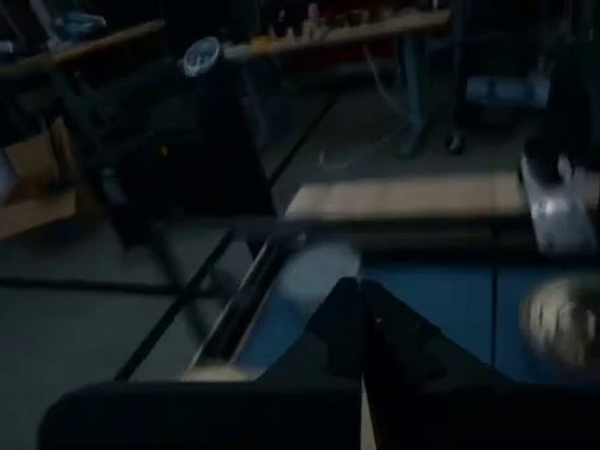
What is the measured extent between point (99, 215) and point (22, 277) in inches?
22.44

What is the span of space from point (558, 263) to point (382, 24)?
221.7 cm

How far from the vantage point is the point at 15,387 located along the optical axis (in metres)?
1.719

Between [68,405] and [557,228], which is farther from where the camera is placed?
[557,228]

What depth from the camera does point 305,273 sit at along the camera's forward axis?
1.309 feet

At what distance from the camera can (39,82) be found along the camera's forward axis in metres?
3.026

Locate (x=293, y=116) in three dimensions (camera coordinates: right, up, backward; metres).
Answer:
(-0.047, 0.909, -3.476)

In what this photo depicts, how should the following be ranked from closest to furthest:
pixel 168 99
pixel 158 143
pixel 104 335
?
pixel 104 335
pixel 158 143
pixel 168 99

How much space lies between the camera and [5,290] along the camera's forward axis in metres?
2.428

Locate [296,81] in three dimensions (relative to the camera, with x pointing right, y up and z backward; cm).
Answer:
(-2.6, 120.4, -346.4)

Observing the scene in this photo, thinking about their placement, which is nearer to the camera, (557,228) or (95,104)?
(557,228)

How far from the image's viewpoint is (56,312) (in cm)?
209.8

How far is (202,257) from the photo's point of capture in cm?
216.6

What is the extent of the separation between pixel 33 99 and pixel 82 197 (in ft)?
3.212

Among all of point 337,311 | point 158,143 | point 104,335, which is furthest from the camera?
point 158,143

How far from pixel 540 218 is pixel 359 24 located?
2297mm

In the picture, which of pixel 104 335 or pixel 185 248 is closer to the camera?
pixel 104 335

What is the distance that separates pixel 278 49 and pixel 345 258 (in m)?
2.338

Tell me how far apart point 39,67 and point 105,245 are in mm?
1416

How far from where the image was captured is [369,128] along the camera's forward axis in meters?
2.877

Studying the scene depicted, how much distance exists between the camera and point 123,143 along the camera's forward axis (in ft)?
7.725

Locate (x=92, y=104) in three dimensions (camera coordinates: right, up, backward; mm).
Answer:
(-1436, 838, -2950)

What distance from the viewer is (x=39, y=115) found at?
2948 mm
